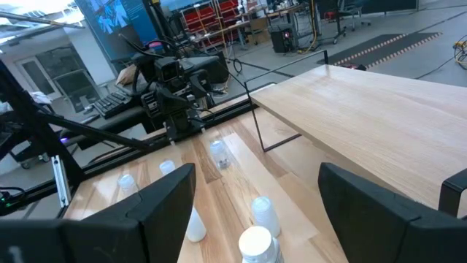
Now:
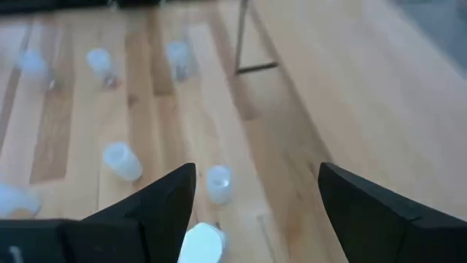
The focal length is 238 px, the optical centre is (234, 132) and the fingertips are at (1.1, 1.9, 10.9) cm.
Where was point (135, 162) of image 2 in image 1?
[199, 223]
